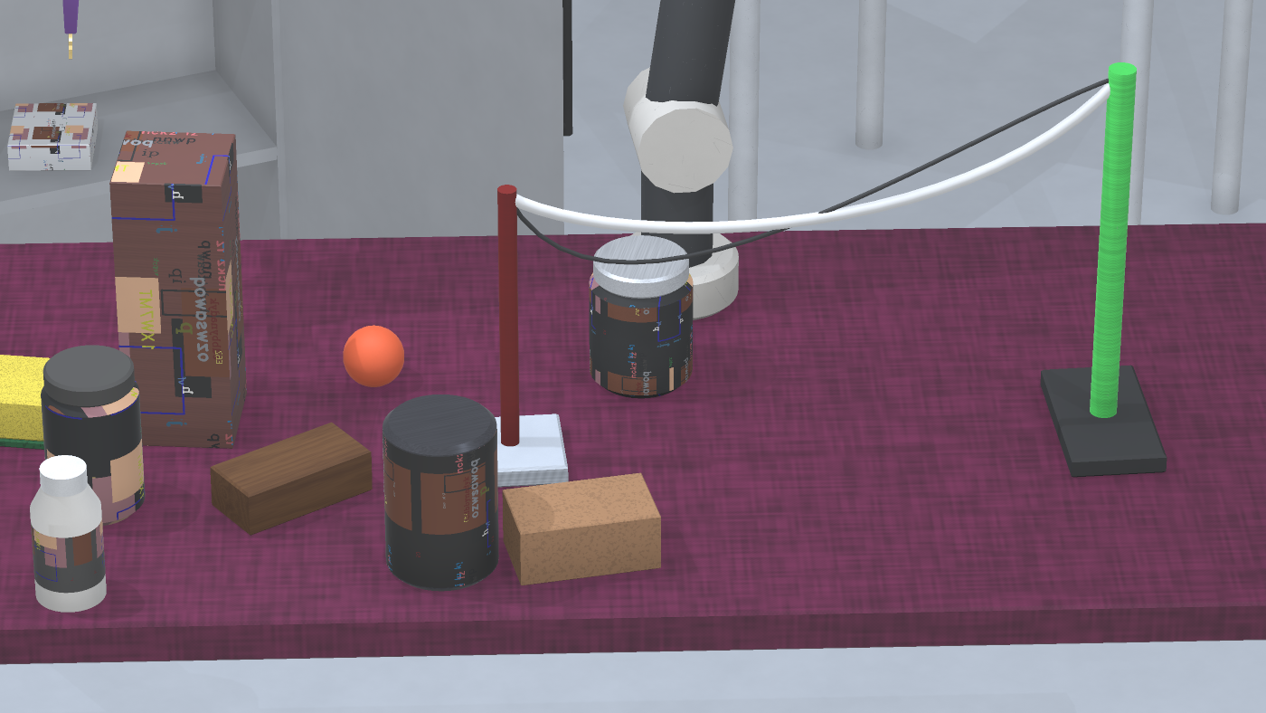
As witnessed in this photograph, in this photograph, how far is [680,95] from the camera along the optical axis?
3506mm

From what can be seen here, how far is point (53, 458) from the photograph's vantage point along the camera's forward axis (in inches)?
127.35

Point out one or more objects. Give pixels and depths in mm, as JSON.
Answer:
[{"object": "block", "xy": [291, 478], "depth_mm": 3335}, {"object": "can", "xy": [440, 492], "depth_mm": 3233}]

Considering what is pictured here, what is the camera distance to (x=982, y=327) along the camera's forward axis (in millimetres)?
3574

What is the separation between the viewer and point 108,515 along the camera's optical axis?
333.4 cm

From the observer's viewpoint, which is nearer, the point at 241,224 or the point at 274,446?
the point at 274,446

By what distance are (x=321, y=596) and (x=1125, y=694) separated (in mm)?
1236

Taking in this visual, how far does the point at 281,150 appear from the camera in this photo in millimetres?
4704

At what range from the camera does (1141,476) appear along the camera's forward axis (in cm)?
340.0

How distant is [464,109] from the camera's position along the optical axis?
4470mm

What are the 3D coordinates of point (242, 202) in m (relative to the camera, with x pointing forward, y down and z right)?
(4.841, -0.148, -0.376)

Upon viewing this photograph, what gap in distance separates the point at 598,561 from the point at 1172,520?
1.276 ft

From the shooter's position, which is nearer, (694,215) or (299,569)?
(299,569)

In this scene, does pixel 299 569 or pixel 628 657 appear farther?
pixel 628 657

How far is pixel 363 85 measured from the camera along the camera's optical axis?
15.000 feet

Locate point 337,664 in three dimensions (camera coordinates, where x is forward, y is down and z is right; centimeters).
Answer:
(436.5, 26.7, -25.6)

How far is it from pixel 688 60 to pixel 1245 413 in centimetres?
45.7

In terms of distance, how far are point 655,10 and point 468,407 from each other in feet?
7.360
